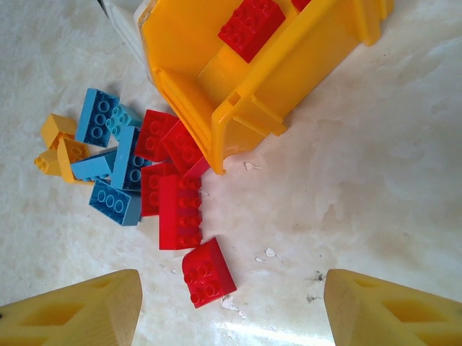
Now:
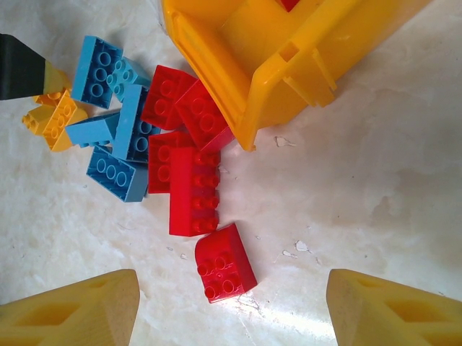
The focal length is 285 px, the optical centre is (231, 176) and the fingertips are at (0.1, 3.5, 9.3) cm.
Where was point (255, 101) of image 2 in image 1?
[216, 135]
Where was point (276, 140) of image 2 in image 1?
[245, 165]
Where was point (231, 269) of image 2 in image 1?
[212, 276]
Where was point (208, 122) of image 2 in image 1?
[188, 154]
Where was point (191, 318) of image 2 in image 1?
[182, 327]
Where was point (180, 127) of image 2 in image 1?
[166, 159]
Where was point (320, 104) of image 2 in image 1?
[275, 134]
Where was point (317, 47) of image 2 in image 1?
[255, 94]
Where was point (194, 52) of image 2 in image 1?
[175, 98]
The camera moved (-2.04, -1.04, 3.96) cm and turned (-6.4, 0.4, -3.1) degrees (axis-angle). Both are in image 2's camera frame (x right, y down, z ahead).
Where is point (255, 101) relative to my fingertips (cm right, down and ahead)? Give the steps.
Match in image 1: (216, 135)
Lens distortion: small
Without the rotation = (216, 135) rotated by (6.4, -0.4, 3.1) degrees = (217, 101)
Parallax in x = 217 - 255 = -38 px
Pixels from centre = 217 - 231 = -14 px
Depth = (focal length × move right - pixels from centre × move ahead) / parallax = (285 × (-2.04) - (-14) × 3.96) / (-38) = (-581.4 - (-55.44)) / (-38) = -525.96 / (-38) = 13.8 cm
Right of the camera = (x - centre x) × depth / focal length = (255 - 231) × 13.8 / 285 = 1.2 cm
Down from the camera = (y - centre y) × depth / focal length = (101 - 176) × 13.8 / 285 = -3.6 cm
Offset = (right, down, depth) - fingertips = (1.2, -3.6, 13.8) - (0.1, 3.5, 9.3) = (1.1, -7.1, 4.5) cm
Between the fingers? no
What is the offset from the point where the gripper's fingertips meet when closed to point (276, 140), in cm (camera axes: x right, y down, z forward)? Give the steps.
Match in image 1: (245, 165)
Lens distortion: small
Without the rotation = (245, 165) rotated by (6.4, -0.4, 3.1) degrees = (245, 134)
Parallax in x = 245 - 276 = -31 px
Pixels from centre = 245 - 231 = 14 px
Depth = (focal length × move right - pixels from centre × move ahead) / parallax = (285 × (-2.04) - 14 × 3.96) / (-31) = (-581.4 - 55.44) / (-31) = -636.84 / (-31) = 20.5 cm
Right of the camera = (x - centre x) × depth / focal length = (276 - 231) × 20.5 / 285 = 3.2 cm
Down from the camera = (y - centre y) × depth / focal length = (140 - 176) × 20.5 / 285 = -2.6 cm
Offset = (right, down, depth) - fingertips = (3.2, -2.6, 20.5) - (0.1, 3.5, 9.3) = (3.1, -6.1, 11.2) cm
Between the fingers? no
